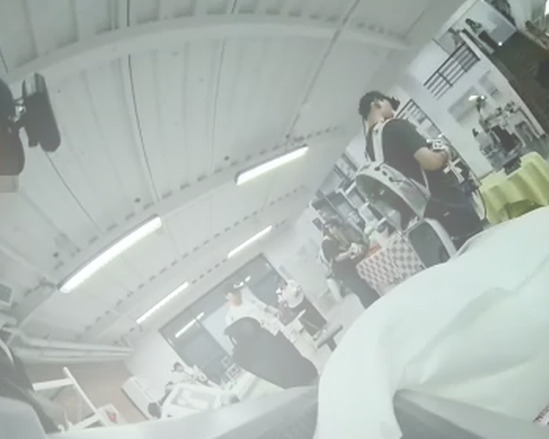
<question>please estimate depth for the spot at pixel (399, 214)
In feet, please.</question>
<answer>Around 4.4 feet</answer>
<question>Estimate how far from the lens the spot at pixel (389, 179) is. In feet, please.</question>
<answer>Around 3.8 feet</answer>
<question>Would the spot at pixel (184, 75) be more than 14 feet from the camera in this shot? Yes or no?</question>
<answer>No</answer>
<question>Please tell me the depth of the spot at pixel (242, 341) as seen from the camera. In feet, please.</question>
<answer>Around 4.4 feet</answer>
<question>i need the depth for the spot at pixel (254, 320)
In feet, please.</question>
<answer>Around 5.2 feet</answer>
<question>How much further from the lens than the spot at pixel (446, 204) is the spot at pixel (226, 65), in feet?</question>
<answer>Around 3.3 feet</answer>
